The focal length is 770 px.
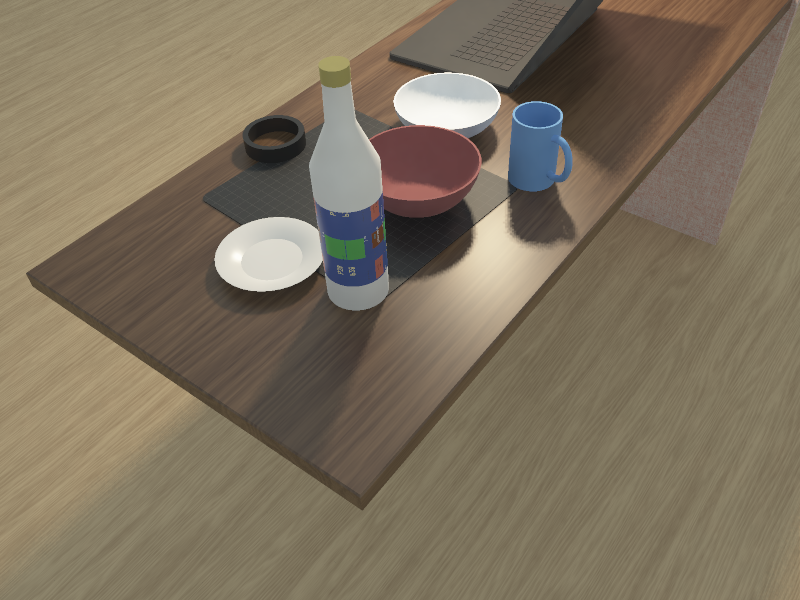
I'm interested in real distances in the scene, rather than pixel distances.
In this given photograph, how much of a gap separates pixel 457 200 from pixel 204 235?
0.342 m

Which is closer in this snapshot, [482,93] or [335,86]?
[335,86]

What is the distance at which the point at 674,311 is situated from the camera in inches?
69.21

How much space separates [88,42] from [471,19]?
1.928 meters

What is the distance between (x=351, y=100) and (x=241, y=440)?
97.4 cm

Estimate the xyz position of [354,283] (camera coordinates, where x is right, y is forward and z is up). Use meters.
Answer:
(-0.053, 0.886, 0.019)

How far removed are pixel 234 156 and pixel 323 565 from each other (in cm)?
72.7

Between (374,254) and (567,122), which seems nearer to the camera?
(374,254)

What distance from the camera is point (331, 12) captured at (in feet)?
9.512

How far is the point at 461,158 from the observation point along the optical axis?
1066mm

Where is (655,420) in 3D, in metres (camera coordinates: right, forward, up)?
(0.517, 1.550, -0.244)

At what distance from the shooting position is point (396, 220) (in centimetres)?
103.4

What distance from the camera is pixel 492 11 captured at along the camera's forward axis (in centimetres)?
143.6

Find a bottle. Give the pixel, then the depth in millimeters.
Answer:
(348, 197), 798 millimeters

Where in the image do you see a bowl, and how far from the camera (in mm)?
[425,169], 1092 mm

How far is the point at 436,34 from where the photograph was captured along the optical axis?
4.528ft

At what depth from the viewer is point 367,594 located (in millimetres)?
1321

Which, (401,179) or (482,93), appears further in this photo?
(482,93)

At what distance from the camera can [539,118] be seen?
41.52 inches
